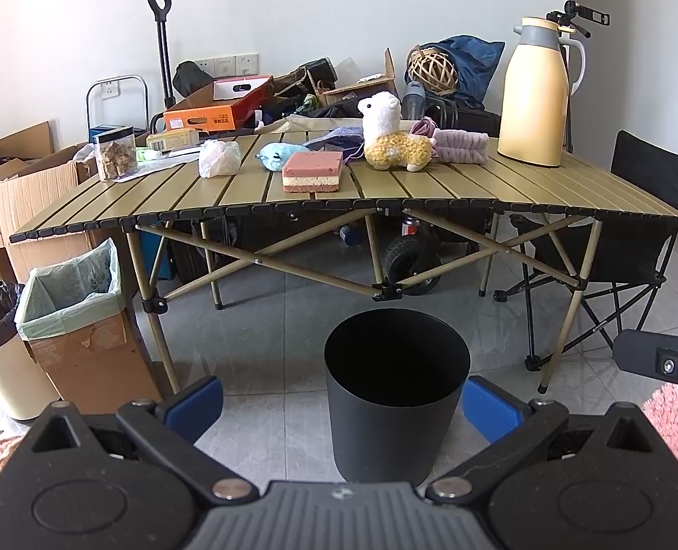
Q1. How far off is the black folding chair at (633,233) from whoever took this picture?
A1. about 0.746 m

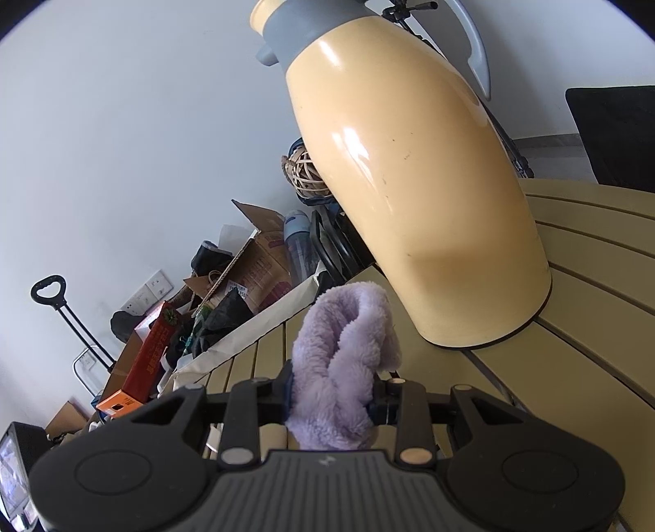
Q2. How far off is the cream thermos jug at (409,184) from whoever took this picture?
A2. about 0.170 m

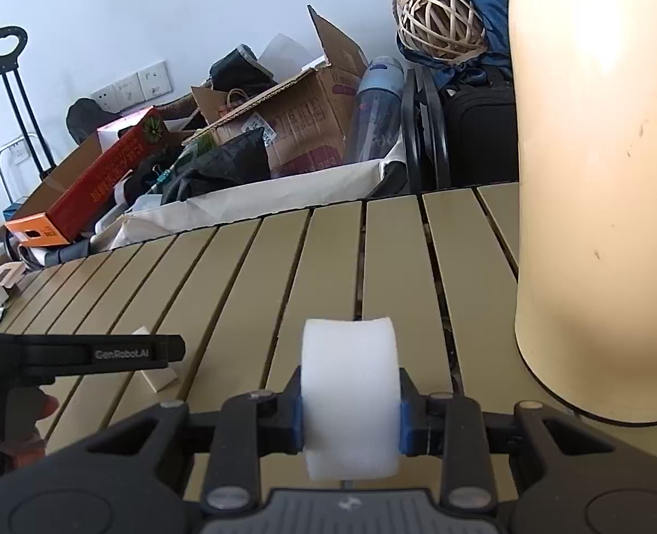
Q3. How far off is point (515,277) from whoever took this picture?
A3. about 0.280 m

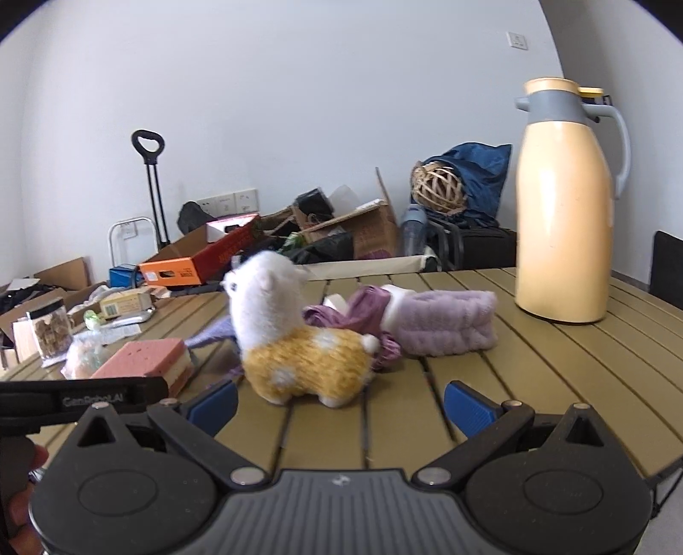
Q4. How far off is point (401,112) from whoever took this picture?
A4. about 1.009 m

